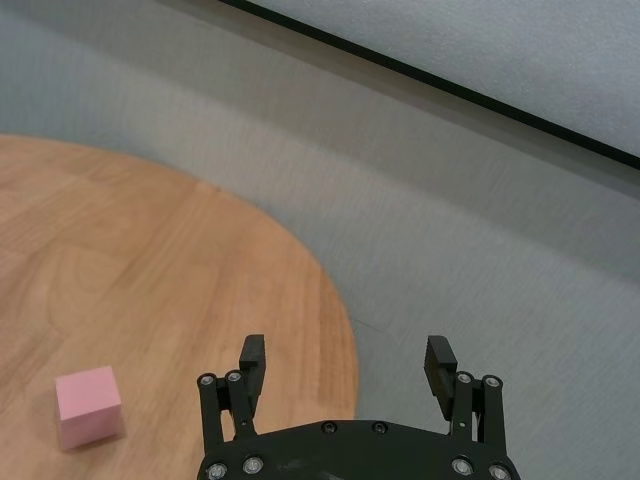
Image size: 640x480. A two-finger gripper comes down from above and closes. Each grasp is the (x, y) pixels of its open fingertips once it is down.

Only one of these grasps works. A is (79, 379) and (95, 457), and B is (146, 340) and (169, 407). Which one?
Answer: A

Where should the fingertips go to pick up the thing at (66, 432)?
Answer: [[31, 432], [132, 402]]

